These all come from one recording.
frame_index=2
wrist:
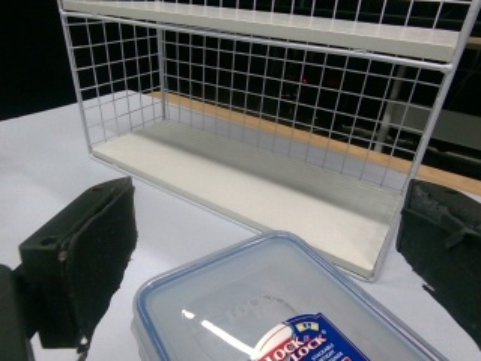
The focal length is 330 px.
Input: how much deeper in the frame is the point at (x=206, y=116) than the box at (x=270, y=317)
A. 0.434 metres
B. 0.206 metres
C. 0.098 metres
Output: A
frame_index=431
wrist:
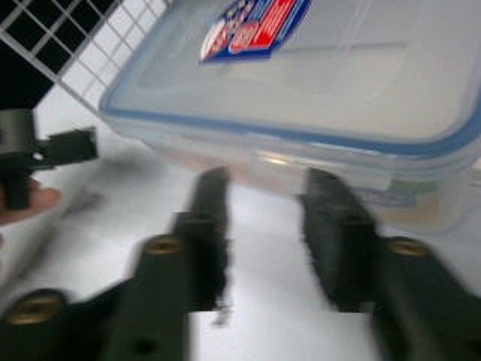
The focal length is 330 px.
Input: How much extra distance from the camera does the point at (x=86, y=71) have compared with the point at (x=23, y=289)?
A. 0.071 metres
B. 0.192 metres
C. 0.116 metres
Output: B
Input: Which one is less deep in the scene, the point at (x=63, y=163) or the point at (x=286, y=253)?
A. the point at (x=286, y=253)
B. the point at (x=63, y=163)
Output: A
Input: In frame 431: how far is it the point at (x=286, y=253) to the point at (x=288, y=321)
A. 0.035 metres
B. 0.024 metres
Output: A
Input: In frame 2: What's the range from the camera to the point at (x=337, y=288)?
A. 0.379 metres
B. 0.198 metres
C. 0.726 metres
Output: B
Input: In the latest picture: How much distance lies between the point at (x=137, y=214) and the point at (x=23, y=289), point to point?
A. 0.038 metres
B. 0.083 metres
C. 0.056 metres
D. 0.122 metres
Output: D
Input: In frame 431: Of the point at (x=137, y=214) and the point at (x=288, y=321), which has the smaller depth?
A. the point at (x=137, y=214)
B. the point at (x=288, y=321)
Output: B
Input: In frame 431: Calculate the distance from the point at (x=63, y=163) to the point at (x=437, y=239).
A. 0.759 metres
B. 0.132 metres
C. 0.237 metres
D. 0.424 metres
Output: C
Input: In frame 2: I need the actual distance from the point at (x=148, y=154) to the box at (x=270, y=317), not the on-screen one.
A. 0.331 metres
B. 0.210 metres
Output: A
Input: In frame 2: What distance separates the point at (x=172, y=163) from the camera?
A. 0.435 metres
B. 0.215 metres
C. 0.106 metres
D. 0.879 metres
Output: A
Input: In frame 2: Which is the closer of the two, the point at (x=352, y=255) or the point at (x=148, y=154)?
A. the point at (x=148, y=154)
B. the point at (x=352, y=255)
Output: B
